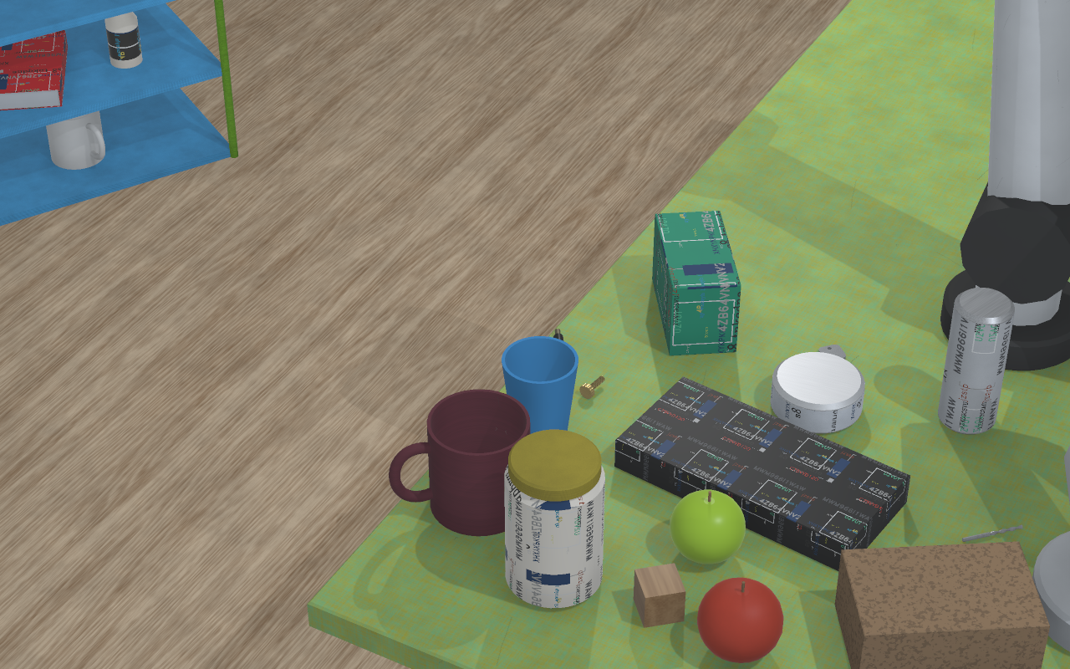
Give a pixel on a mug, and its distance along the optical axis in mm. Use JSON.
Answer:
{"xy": [462, 476], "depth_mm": 1785}

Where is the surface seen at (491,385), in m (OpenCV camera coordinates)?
(-0.062, 0.072, 3.025)

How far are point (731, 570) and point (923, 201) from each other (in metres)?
0.610

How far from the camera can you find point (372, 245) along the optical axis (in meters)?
3.300

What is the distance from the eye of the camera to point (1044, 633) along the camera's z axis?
1656 mm

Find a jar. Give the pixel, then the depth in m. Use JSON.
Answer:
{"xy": [554, 518], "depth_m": 1.687}

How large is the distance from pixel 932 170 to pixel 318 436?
1.029 m

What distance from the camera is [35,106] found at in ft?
10.833

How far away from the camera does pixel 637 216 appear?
11.040ft

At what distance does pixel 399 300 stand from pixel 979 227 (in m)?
1.389

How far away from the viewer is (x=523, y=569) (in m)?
1.732

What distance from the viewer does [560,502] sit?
1682 millimetres

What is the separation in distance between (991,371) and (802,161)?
48.2 cm

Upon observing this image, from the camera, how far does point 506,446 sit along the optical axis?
186.5cm

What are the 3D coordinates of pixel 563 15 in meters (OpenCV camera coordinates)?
(0.053, -0.587, 3.883)

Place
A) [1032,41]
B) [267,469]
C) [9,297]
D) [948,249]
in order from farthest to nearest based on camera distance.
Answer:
[9,297]
[267,469]
[948,249]
[1032,41]

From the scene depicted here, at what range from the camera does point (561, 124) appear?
11.758 ft

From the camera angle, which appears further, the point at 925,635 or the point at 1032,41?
the point at 1032,41

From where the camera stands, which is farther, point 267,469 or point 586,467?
point 267,469
